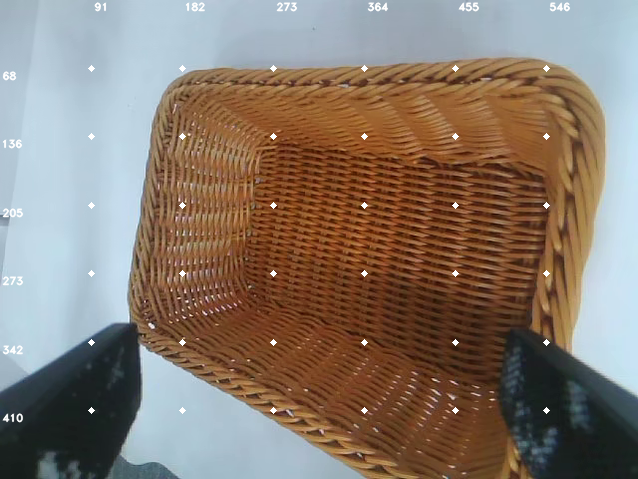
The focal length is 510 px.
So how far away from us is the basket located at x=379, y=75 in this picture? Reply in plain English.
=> Approximately 0.247 m.
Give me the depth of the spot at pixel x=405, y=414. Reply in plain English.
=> It's roughly 0.264 m from the lens.
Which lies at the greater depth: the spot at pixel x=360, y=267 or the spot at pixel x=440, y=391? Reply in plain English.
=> The spot at pixel x=360, y=267 is farther.
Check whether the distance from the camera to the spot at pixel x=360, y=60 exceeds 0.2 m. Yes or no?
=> yes
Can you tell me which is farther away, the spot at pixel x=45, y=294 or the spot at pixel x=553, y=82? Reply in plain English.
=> My answer is the spot at pixel x=45, y=294.
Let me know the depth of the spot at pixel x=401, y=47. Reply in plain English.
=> I'd say 0.333 m.
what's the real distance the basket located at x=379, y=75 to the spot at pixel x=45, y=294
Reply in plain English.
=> Around 0.501 m.
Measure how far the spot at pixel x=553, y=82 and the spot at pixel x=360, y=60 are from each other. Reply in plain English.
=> Around 0.181 m.
